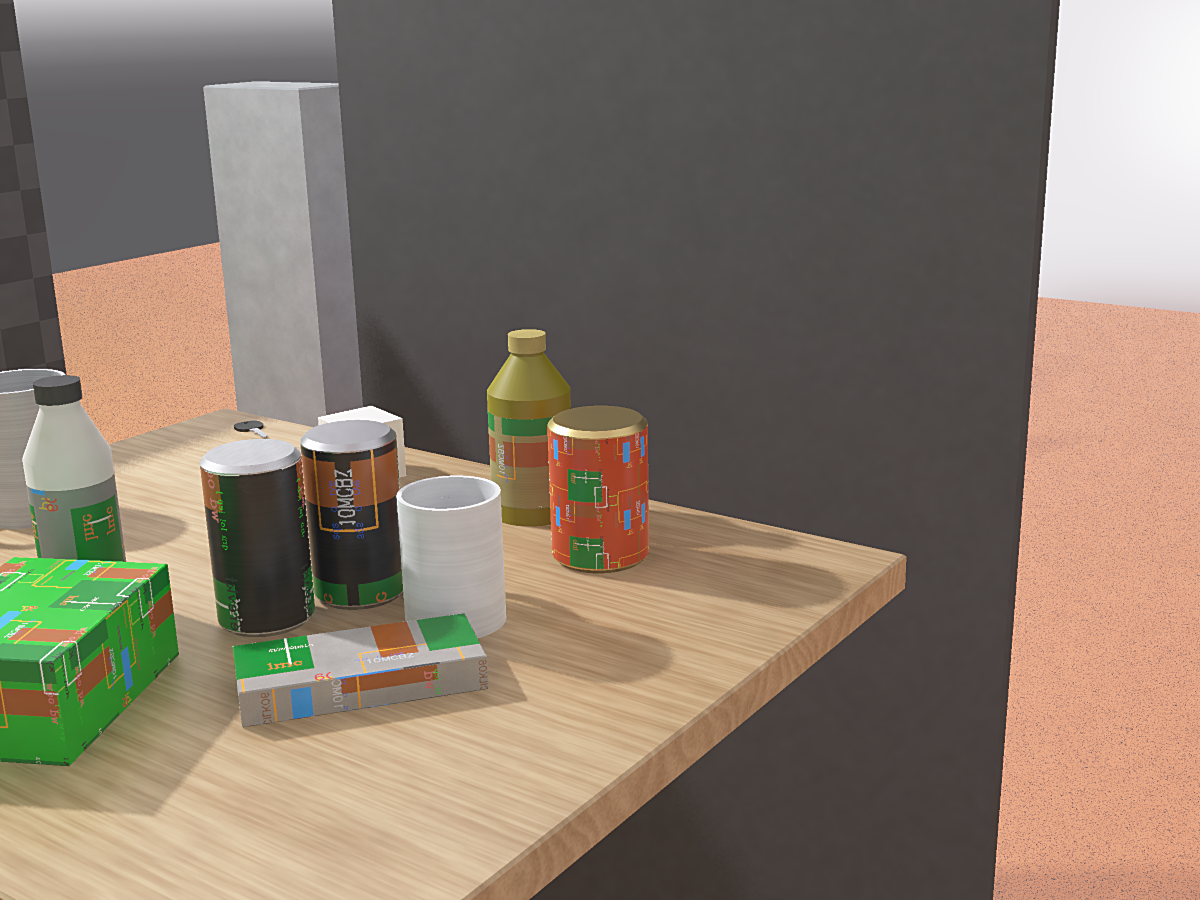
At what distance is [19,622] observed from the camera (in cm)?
82.9

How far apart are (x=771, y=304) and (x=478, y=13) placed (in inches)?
16.89

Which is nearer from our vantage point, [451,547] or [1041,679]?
[451,547]

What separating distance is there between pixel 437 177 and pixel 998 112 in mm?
618

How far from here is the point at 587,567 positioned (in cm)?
104.4

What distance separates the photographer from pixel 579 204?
1.421 metres

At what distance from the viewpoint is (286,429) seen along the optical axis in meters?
1.415

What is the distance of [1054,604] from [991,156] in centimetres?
166.9

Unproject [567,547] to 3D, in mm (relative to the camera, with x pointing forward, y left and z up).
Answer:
(1047, 24, -72)

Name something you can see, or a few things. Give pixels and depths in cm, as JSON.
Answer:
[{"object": "can", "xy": [258, 536], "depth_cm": 93.1}, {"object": "box", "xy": [358, 669], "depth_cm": 85.6}]

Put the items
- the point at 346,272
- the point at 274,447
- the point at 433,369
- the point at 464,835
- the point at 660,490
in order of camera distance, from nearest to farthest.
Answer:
the point at 464,835
the point at 274,447
the point at 660,490
the point at 433,369
the point at 346,272

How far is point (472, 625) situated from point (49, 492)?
296mm

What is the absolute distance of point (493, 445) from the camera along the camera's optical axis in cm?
113.9

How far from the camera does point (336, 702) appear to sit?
850 millimetres

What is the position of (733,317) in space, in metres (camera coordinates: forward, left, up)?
(1.351, -0.127, 0.126)

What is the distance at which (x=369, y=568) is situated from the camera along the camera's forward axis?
984 millimetres

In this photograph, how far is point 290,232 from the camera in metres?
3.134

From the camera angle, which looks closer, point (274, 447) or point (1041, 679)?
point (274, 447)
